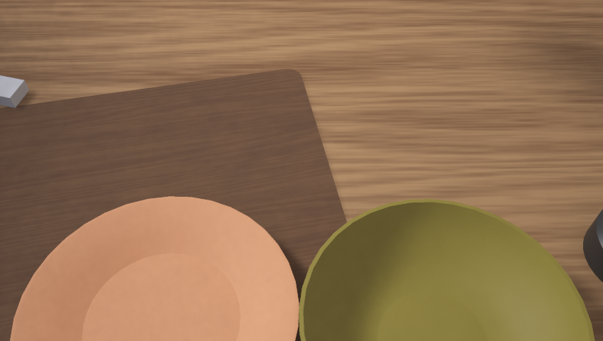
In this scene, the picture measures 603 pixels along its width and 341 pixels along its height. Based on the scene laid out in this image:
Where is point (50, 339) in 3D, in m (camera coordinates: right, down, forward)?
(-0.178, 0.120, 0.413)

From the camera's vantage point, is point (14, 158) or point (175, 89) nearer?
point (14, 158)

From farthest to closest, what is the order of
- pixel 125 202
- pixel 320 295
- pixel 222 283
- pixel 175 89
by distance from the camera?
pixel 175 89 → pixel 125 202 → pixel 222 283 → pixel 320 295

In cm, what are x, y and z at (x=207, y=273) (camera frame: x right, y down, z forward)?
(-7.3, 8.1, 45.5)

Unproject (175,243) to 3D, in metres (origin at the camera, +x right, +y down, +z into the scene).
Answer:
(-0.101, 0.059, 0.469)

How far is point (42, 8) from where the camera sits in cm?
67.4

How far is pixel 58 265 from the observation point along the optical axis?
443mm

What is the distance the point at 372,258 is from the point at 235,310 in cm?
11.2

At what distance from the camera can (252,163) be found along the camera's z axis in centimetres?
53.0

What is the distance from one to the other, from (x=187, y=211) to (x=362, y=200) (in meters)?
0.149

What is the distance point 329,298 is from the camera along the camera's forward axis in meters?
0.422

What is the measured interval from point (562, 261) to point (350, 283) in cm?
17.6

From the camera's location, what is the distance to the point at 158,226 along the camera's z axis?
1.547 ft

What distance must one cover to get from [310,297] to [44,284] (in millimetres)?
199

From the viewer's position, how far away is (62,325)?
423 millimetres

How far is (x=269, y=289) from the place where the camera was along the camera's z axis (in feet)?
1.430

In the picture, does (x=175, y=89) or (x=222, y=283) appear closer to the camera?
(x=222, y=283)

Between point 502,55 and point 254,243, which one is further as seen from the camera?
point 502,55

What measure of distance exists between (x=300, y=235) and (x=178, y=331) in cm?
12.3

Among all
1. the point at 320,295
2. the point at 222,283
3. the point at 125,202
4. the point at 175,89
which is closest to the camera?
the point at 320,295

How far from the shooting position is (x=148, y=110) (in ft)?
1.873

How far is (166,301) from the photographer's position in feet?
1.444

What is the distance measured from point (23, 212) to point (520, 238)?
403mm
